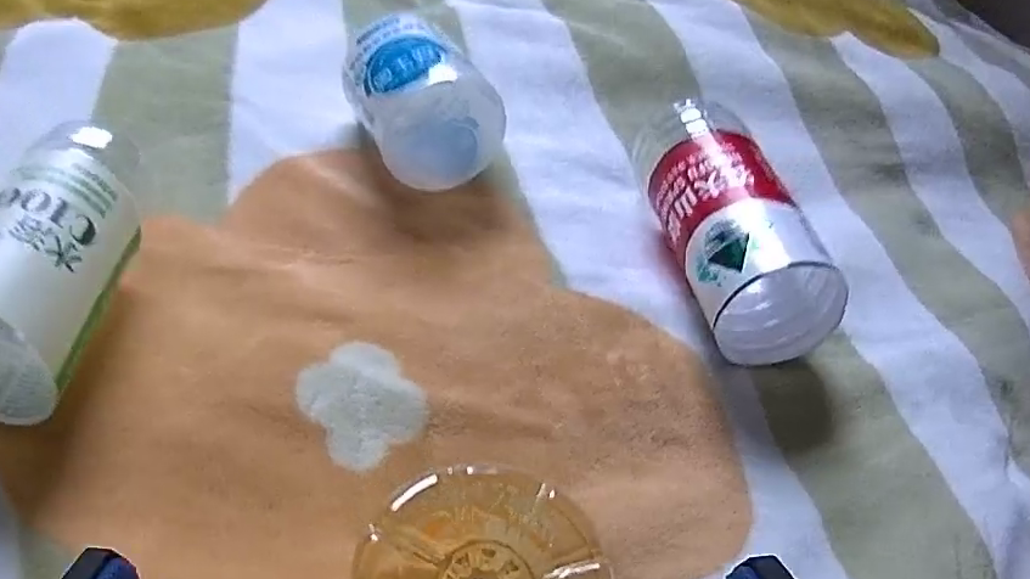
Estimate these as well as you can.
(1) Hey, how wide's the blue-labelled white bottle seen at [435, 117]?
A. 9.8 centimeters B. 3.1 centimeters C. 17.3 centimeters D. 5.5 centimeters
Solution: D. 5.5 centimeters
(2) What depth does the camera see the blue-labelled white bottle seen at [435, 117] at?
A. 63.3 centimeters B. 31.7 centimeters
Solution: B. 31.7 centimeters
